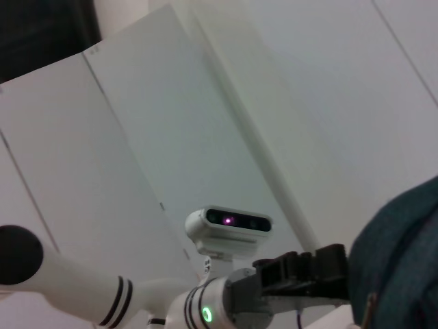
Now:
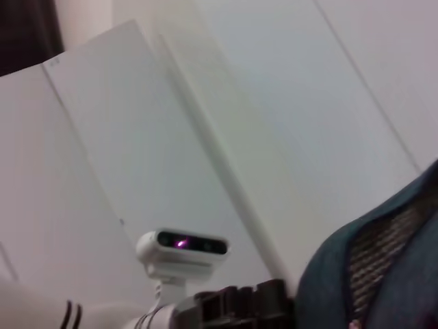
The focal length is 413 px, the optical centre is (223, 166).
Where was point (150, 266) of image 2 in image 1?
[199, 243]
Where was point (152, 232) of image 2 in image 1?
[201, 210]
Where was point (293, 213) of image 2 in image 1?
[333, 195]
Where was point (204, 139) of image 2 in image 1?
[241, 123]
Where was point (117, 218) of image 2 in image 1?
[157, 202]
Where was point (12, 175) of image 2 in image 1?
[58, 161]
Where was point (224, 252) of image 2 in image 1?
[268, 230]
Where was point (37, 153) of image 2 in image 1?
[81, 139]
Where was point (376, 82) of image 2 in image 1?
[422, 58]
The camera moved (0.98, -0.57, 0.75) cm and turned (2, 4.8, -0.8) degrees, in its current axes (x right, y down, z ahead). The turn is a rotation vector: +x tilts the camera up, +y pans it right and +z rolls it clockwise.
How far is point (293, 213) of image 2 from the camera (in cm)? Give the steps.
Same point in image 1: (333, 195)
Lens distortion: small
Corrected for the turn = (333, 195) rotated by (-2, -4.8, 0.8) degrees = (296, 210)
Shift in x = 296 - 293 = 3 px, too small to triangulate
Depth ≈ 109.5 cm
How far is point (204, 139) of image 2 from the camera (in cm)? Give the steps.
Same point in image 1: (241, 123)
Lens distortion: small
Corrected for the turn = (241, 123) rotated by (-2, -4.8, 0.8) degrees = (207, 138)
Shift in x = 207 - 204 = 3 px, too small to triangulate
Depth ≈ 144.1 cm
